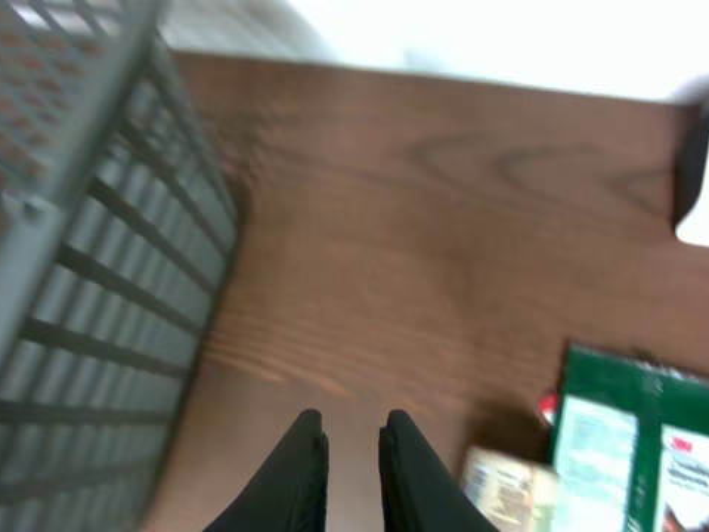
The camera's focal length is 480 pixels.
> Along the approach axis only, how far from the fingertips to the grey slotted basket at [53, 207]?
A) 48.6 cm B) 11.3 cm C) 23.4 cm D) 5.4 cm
B
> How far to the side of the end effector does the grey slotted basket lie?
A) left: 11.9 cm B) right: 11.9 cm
A
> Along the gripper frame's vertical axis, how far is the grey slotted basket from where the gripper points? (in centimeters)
up: 0.9 cm
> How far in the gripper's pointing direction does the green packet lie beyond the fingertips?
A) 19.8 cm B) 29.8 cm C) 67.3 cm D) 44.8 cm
A
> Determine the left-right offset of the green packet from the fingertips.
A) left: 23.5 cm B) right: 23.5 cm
B
